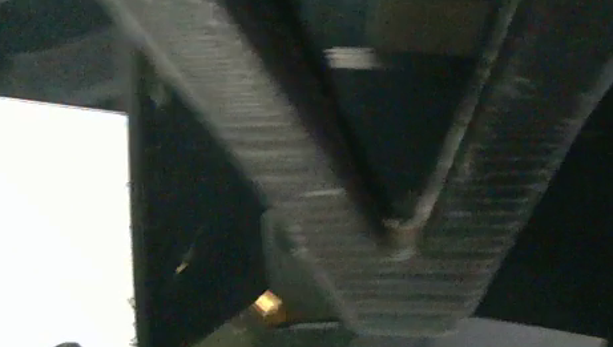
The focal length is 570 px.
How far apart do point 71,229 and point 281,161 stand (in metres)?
0.169

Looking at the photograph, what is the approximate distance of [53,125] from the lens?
208 millimetres

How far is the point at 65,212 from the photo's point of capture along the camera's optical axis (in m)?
0.208

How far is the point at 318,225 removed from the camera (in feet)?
0.213

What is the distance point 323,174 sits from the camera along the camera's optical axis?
0.200 ft

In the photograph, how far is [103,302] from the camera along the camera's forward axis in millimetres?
209

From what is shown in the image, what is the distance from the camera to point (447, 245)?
0.208 ft

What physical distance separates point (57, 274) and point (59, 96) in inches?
2.45

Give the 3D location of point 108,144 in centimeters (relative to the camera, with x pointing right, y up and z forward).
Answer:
(-7.1, 1.1, 21.1)

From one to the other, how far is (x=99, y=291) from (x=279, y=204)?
6.52 inches

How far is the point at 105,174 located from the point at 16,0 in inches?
2.56

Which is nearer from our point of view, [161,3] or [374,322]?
[161,3]

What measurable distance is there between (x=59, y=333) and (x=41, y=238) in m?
0.034

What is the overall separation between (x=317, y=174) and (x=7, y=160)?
0.179 meters

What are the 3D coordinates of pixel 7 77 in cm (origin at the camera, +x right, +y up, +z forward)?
(-9.9, 3.2, 19.7)

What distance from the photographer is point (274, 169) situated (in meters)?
0.061

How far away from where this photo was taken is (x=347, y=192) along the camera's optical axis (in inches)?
2.48

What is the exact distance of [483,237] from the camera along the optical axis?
6.2 centimetres

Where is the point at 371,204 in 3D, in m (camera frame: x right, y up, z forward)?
(0.008, -0.004, 0.069)
